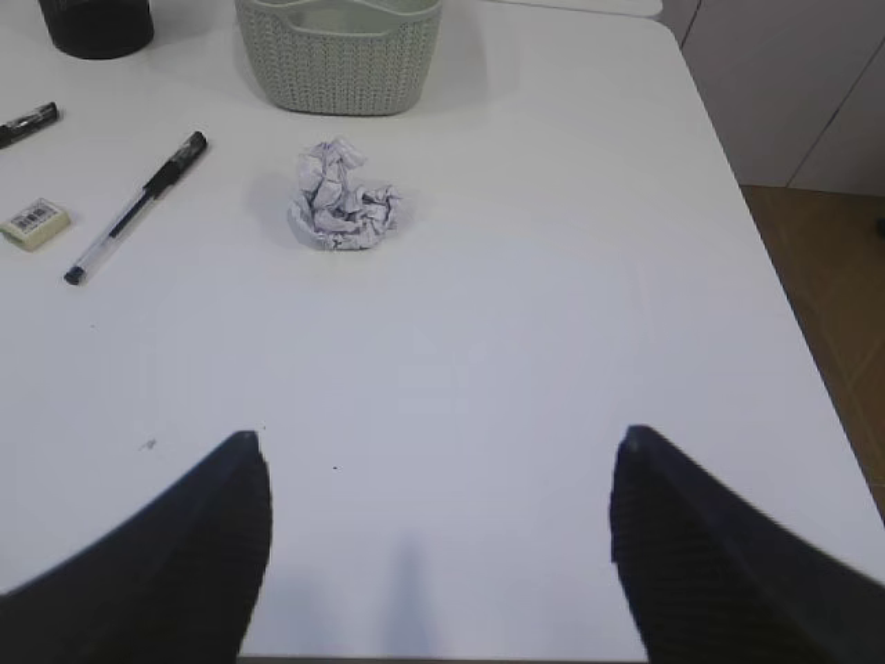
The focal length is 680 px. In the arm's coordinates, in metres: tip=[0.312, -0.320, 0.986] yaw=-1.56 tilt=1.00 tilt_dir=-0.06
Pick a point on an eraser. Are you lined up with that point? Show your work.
Eraser: at (42, 220)
Where the gripper would land if lowered straight down: (373, 627)
Offset right in the image ≈ -0.212 m
Offset up in the image ≈ 0.230 m
Image right, in the arm's axes = (cos(yaw), sin(yaw)) = (cos(-1.56), sin(-1.56)) = (0.011, -1.000)
Image up, in the arm's axes = (-sin(yaw), cos(yaw)) = (1.000, 0.011)
Move = offset right × image right + offset up × image up = -0.212 × (0.011, -1.000) + 0.230 × (1.000, 0.011) = (0.228, 0.215) m
Target = tip + move = (0.312, -0.320) + (0.228, 0.215) = (0.540, -0.105) m
Distance to move = √(0.228² + 0.215²) = 0.313 m
Lined up (within 0.02 m)? 0.313 ≥ 0.02, so no
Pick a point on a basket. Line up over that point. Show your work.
Basket: at (324, 56)
Where the gripper would land if lowered straight down: (373, 627)
Offset right in the image ≈ -0.050 m
Offset up in the image ≈ 0.365 m
Image right, in the arm's axes = (cos(yaw), sin(yaw)) = (cos(-1.56), sin(-1.56)) = (0.011, -1.000)
Image up, in the arm's axes = (-sin(yaw), cos(yaw)) = (1.000, 0.011)
Move = offset right × image right + offset up × image up = -0.050 × (0.011, -1.000) + 0.365 × (1.000, 0.011) = (0.364, 0.054) m
Target = tip + move = (0.312, -0.320) + (0.364, 0.054) = (0.676, -0.266) m
Distance to move = √(0.364² + 0.054²) = 0.368 m
Already lined up (within 0.02 m)? 0.368 ≥ 0.02, so no
